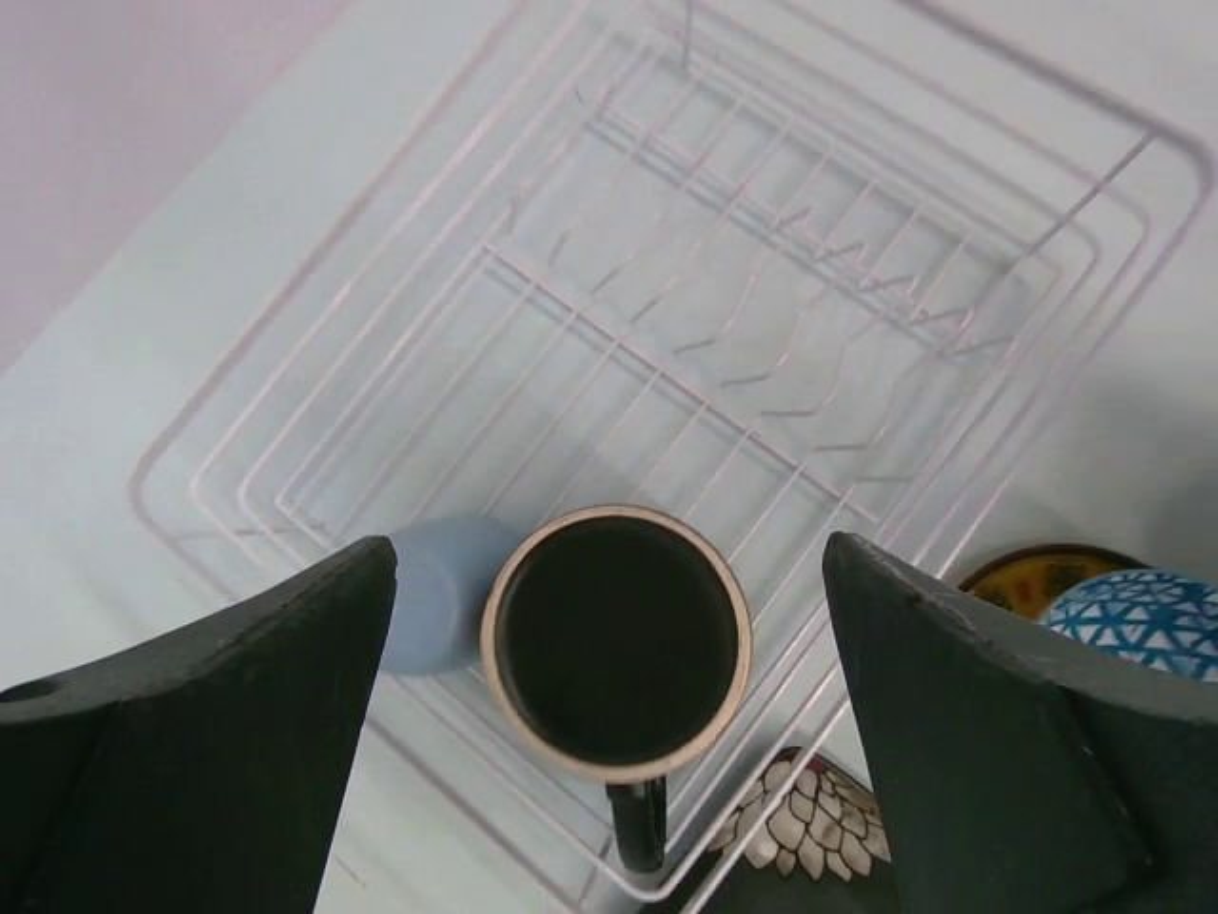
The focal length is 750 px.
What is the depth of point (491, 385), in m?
0.437
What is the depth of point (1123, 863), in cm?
6.4
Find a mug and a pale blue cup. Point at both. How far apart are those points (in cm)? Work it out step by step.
Mug: at (615, 619), depth: about 28.3 cm
Pale blue cup: at (450, 560), depth: about 30.0 cm
Gap across the image: about 7.0 cm
Depth gap = 30.0 - 28.3 = 1.7 cm
Straight-line distance = sqrt(gap across the image^2 + depth gap^2) = sqrt(7.0^2 + 1.7^2) = 7.2 cm
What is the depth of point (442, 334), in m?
0.446
